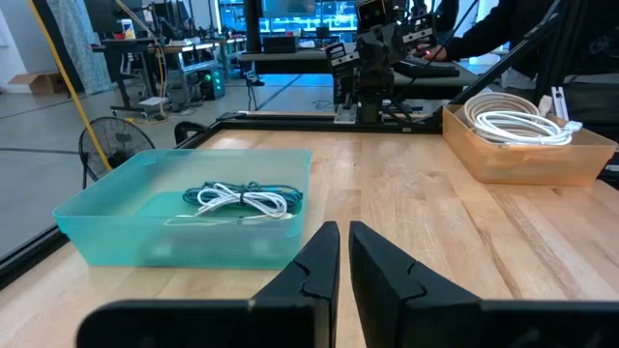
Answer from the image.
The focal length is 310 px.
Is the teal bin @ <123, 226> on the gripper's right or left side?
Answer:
left
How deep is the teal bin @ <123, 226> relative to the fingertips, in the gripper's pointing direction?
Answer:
17.0cm
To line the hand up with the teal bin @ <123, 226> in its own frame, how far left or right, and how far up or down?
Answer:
left by 19.4cm, then down by 9.3cm
